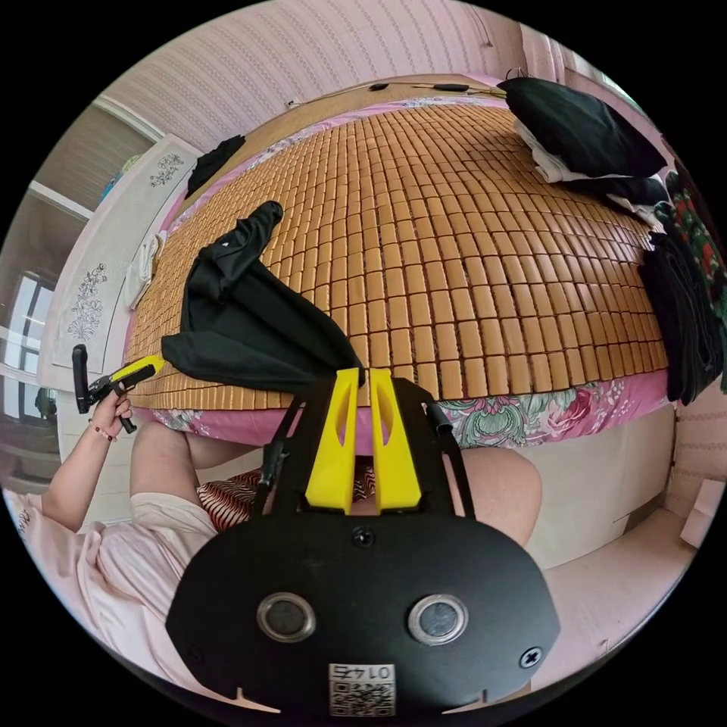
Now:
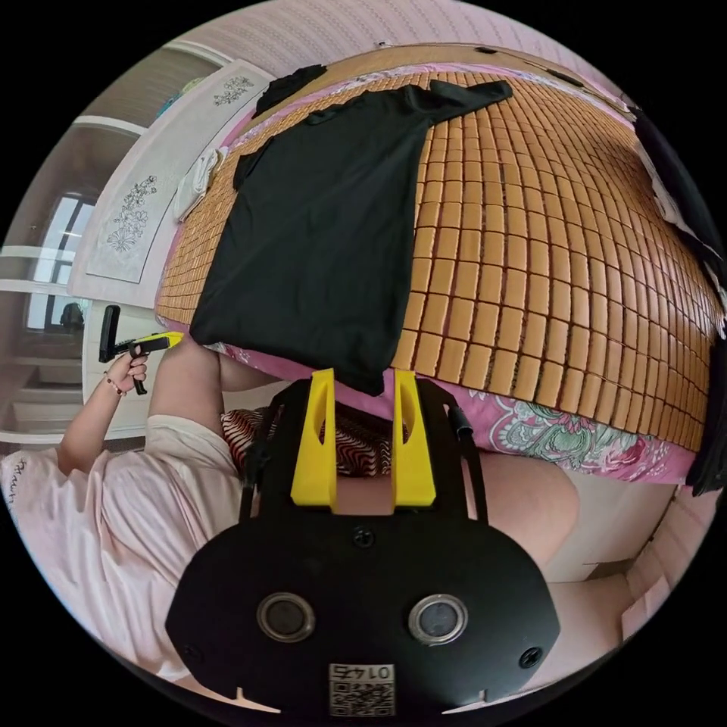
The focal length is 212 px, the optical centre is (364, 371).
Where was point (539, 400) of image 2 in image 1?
[446, 396]
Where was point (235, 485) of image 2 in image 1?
hidden
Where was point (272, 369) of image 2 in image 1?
[230, 435]
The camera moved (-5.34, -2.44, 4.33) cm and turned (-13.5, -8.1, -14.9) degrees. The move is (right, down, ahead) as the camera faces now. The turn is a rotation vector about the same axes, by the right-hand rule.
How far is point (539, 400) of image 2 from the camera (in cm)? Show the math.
Same point in image 1: (446, 396)
Lens distortion: too large to triangulate
Depth by eye ≈ 15.9 cm
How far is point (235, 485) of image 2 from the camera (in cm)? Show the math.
Same point in image 1: hidden, so can't triangulate
Depth by eye ≈ 26.4 cm
